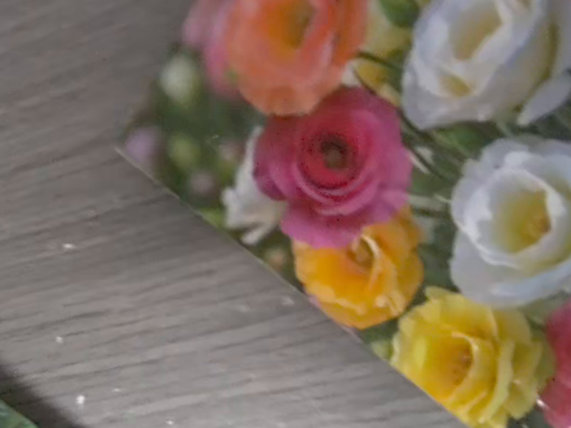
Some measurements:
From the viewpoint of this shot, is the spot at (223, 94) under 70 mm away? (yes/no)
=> No.
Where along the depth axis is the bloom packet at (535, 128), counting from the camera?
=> 124 mm.
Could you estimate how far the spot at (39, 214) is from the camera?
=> 136 mm.
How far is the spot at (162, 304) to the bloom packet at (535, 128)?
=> 90 mm.
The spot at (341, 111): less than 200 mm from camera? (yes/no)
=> Yes.
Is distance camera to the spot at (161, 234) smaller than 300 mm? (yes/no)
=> Yes.
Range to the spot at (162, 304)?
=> 136 mm.
